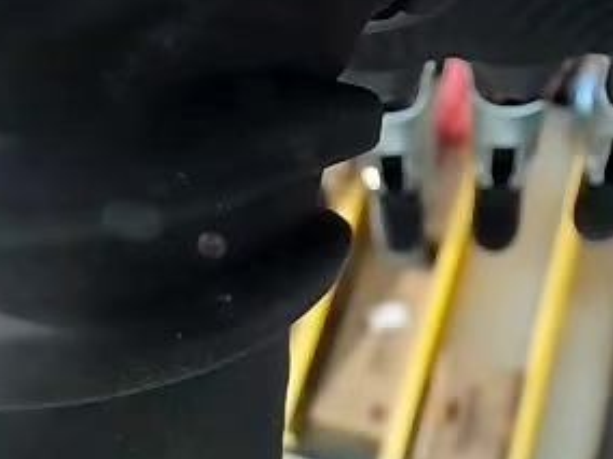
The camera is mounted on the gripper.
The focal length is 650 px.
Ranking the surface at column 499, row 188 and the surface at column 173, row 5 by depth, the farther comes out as the surface at column 499, row 188.
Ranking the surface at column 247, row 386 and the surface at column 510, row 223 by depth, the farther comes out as the surface at column 510, row 223.
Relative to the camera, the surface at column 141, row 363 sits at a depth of 2.5 in.
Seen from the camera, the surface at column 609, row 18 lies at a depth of 3.1 in.
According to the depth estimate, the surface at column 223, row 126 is 2.4 in from the camera.
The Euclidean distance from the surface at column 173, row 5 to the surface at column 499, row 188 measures 4.6 in.
